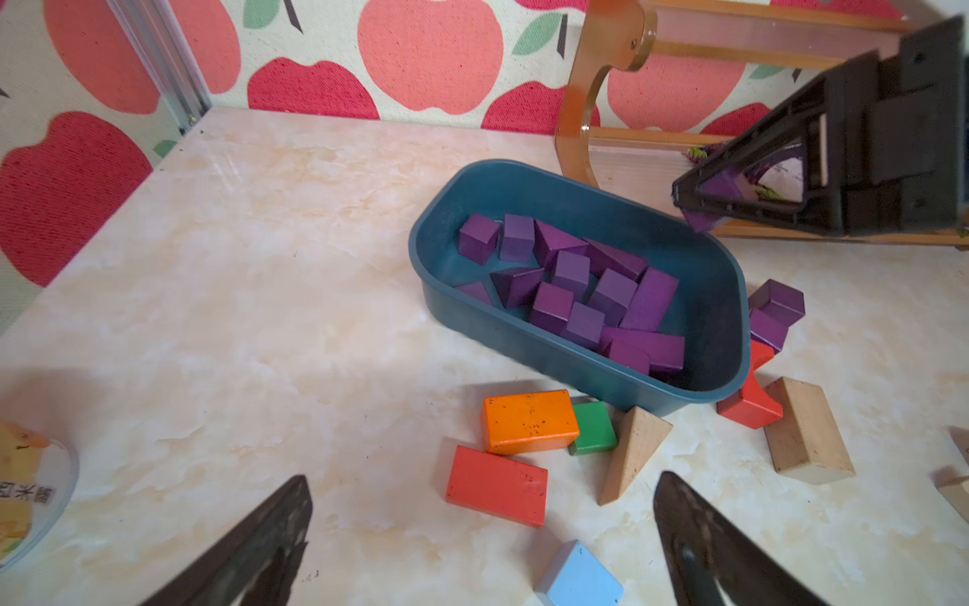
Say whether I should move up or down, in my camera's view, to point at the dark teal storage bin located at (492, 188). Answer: up
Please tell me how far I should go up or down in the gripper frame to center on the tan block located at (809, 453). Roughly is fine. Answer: down: 10 cm
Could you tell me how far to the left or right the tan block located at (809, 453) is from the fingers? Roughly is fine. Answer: right: 22 cm
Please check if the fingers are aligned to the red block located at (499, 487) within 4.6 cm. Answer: no
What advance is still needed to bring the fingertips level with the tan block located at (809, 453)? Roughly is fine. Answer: roughly 9 cm
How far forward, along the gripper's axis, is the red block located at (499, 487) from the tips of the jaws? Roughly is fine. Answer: roughly 7 cm
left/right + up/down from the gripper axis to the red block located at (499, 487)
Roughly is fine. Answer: right: 1 cm, down: 10 cm
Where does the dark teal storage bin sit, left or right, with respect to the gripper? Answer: right
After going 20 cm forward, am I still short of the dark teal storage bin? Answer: yes
